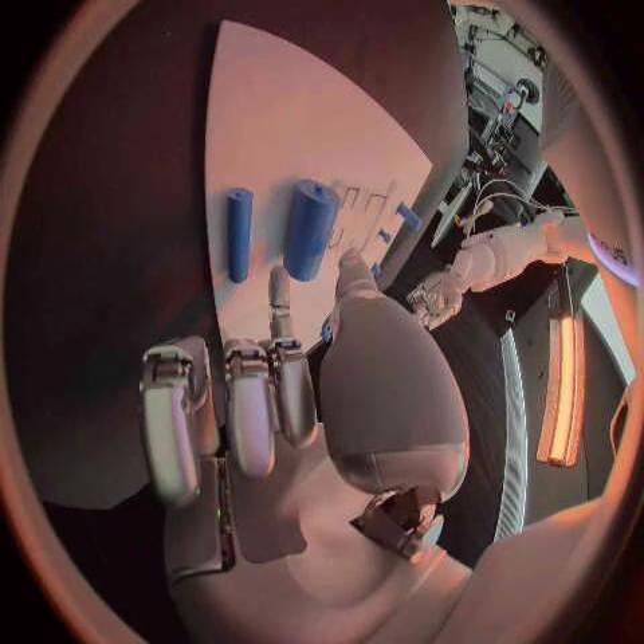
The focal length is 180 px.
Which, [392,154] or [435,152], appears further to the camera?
[435,152]

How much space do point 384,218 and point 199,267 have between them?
0.858 feet

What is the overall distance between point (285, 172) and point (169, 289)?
98 mm

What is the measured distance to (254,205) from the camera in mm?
106

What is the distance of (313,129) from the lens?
9.6 centimetres

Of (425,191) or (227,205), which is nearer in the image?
(227,205)

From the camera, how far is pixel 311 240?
0.13 metres

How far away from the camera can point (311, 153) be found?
109 millimetres

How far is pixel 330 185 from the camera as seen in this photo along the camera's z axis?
0.14 meters

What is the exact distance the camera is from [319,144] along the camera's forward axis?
0.352 feet

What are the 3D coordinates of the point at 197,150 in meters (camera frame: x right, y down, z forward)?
(-0.057, -0.066, 0.061)

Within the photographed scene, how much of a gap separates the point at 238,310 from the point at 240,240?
71mm

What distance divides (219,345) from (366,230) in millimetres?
224

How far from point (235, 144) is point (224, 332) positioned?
13.1cm

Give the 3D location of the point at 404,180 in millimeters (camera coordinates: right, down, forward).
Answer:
(134, -173, 226)

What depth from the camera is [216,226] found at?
95mm

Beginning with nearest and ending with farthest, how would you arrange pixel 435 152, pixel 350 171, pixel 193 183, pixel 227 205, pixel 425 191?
1. pixel 193 183
2. pixel 227 205
3. pixel 350 171
4. pixel 435 152
5. pixel 425 191

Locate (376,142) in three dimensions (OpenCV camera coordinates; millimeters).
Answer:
(59, -142, 141)

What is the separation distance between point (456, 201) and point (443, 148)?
1.38 meters

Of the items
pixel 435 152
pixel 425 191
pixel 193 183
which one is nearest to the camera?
pixel 193 183

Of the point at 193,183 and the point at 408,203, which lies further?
the point at 408,203

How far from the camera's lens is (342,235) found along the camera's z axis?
206mm

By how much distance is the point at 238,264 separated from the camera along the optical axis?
0.11 meters
